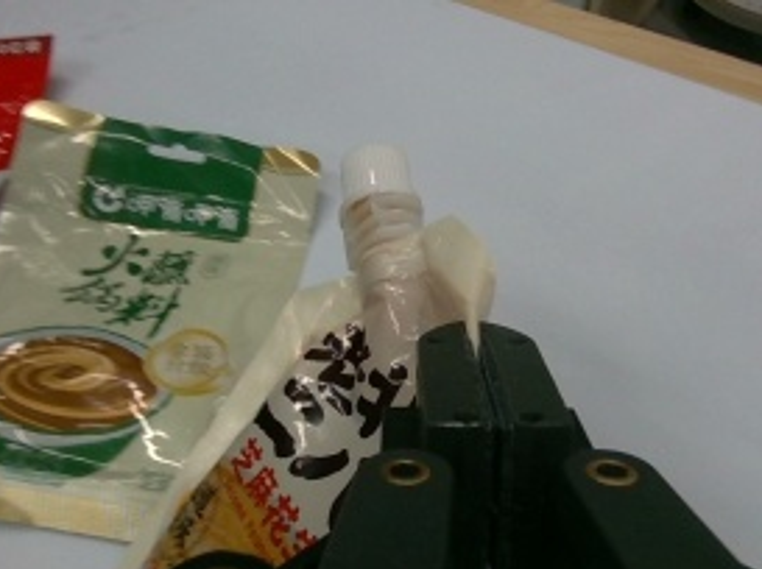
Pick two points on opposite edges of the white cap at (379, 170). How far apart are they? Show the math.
True size ≈ 1.9 cm
Opposite edges: (340, 181), (405, 164)
Size in pixels = √((405 - 340)² + (181 - 164)²) = 67 px
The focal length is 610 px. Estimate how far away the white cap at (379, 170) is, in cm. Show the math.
Depth = focal length · true size / size in pixels = 610 · 1.9 / 67 = 17.3 cm
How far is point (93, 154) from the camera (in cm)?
26.1
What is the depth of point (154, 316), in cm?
22.6
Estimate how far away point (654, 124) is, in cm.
32.9
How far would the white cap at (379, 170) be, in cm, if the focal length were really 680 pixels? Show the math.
Depth = focal length · true size / size in pixels = 680 · 1.9 / 67 = 19.3 cm
